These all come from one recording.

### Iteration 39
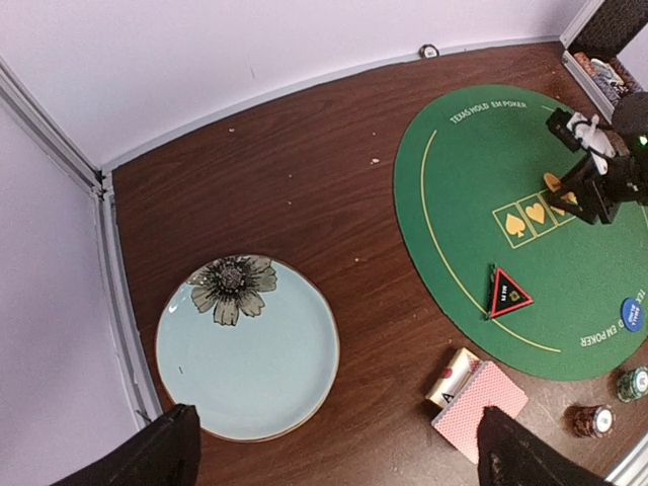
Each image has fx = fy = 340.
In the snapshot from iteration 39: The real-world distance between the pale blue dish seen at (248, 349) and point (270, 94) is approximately 0.384 m.

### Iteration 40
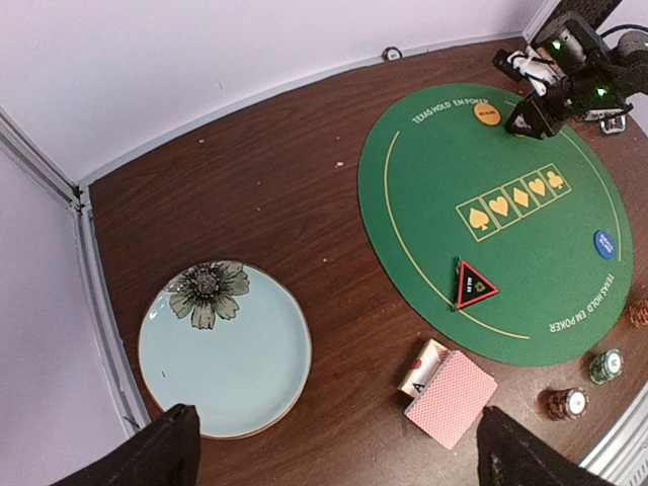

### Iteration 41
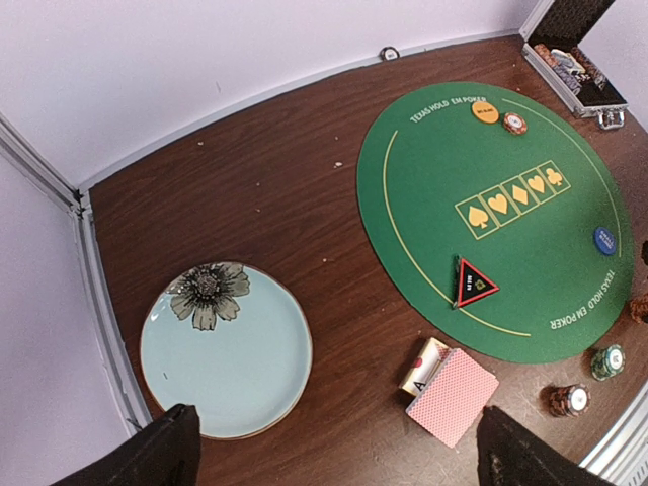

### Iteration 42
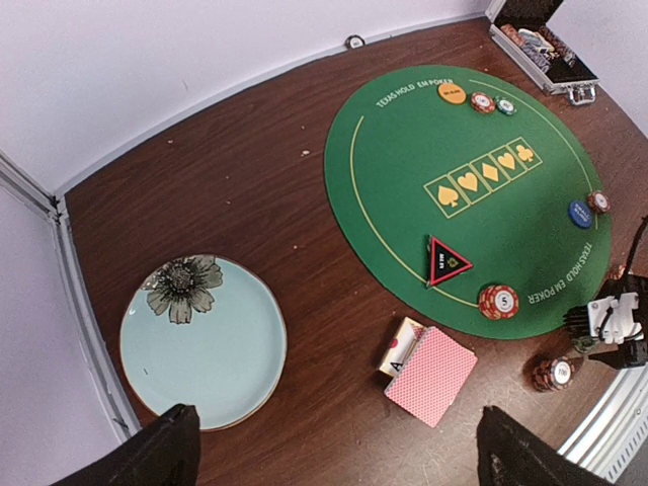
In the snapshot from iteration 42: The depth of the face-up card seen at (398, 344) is 0.350 m.
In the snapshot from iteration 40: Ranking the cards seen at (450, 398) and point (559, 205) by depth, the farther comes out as point (559, 205).
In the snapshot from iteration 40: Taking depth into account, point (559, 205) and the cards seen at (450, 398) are 0.347 m apart.
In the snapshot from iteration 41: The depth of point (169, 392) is 0.331 m.
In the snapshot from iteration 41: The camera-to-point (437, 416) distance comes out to 0.307 m.
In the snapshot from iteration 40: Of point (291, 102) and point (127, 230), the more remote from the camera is point (291, 102).
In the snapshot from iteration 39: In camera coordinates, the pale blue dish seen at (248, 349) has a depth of 0.344 m.
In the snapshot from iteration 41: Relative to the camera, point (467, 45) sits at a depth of 0.594 m.
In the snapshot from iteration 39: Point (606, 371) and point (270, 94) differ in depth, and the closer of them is point (606, 371).
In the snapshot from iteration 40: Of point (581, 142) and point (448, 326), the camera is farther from point (581, 142).
